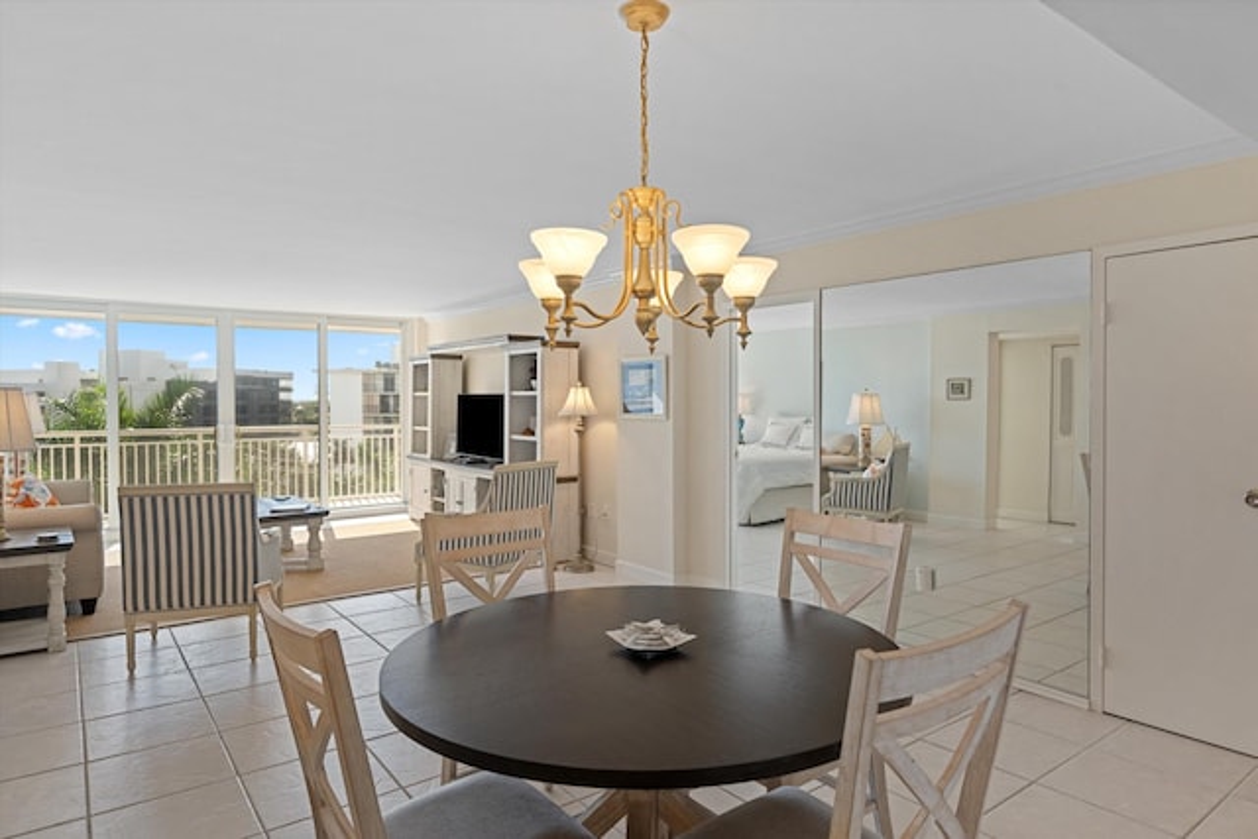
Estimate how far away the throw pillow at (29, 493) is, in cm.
503.1
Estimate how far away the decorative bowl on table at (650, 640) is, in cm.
188.6
